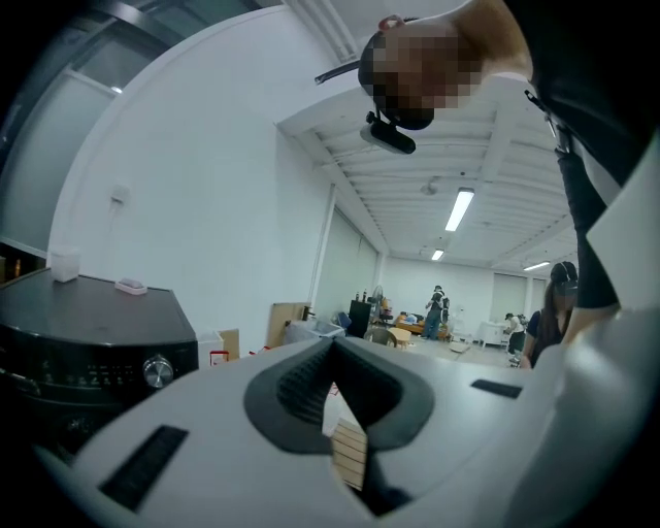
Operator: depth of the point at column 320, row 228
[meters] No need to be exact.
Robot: Approximately 1.84 m.
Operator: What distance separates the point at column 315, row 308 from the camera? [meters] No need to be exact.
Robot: Approximately 2.19 m.
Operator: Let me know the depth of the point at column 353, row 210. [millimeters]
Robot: Approximately 2478 mm.
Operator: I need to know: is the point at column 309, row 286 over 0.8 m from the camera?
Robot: Yes.
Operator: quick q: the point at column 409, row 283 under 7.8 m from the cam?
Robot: Yes.
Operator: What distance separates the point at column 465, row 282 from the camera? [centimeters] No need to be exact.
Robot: Approximately 391 cm.
